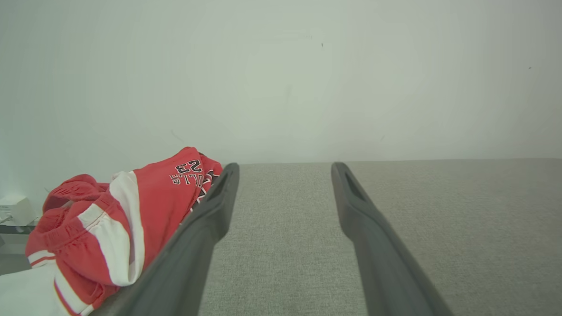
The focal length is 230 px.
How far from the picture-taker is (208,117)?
2.010 ft

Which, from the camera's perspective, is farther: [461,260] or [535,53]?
[535,53]

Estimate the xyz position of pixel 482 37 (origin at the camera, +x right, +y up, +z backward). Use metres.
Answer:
(0.503, 0.301, -0.536)

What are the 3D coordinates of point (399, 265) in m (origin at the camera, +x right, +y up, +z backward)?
(0.031, -0.028, -0.060)

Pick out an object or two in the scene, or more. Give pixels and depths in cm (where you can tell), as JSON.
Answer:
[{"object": "garment", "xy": [111, 225], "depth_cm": 21.5}, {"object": "small white box", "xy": [14, 208]}]

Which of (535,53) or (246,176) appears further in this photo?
(535,53)

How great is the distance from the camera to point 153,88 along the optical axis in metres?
0.58

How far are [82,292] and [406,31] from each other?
719mm

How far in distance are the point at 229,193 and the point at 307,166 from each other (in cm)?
38.1

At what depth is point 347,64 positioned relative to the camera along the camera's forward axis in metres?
0.56

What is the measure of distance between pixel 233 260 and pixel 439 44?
2.156ft

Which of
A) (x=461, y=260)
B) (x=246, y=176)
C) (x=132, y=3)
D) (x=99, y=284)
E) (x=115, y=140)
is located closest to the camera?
(x=99, y=284)

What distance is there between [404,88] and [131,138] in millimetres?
749

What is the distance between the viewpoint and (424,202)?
334 mm

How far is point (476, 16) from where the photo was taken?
1.700ft

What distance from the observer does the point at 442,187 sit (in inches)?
14.71

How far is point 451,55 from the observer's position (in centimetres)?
55.3

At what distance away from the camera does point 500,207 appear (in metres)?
0.32
